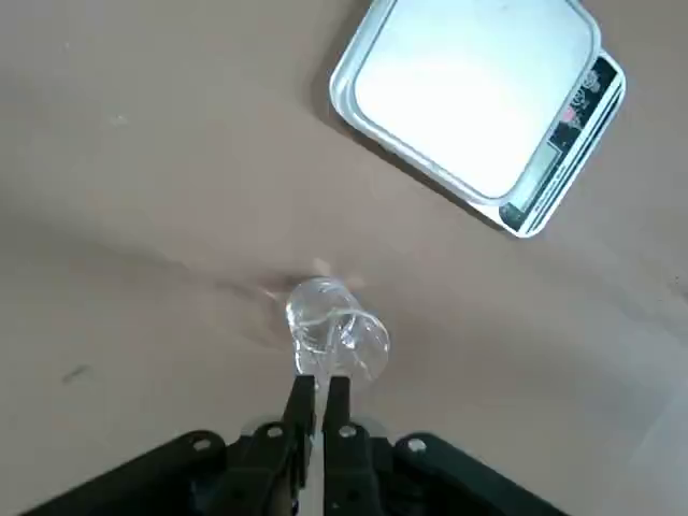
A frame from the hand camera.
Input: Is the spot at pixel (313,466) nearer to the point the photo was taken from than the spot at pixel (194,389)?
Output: no
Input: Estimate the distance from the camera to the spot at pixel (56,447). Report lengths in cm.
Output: 29.6
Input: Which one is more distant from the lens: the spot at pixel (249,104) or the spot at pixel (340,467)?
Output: spot at pixel (249,104)
